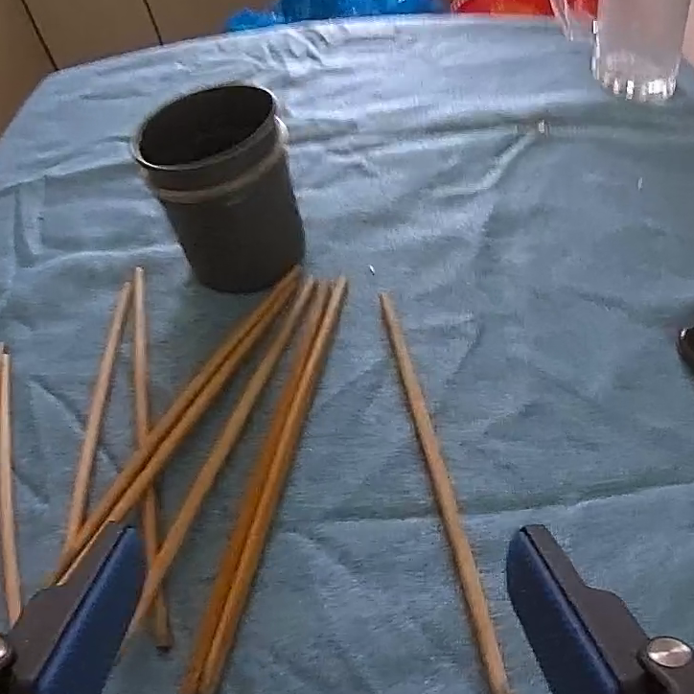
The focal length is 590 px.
width of the holder in scene:
7.0 centimetres.
the lone chopstick @ (447, 508)–the holder @ (231, 192) distance:
18.5 centimetres.
the lone chopstick camera range:
25.8 centimetres.
sensor-to-holder distance:
28.4 centimetres.
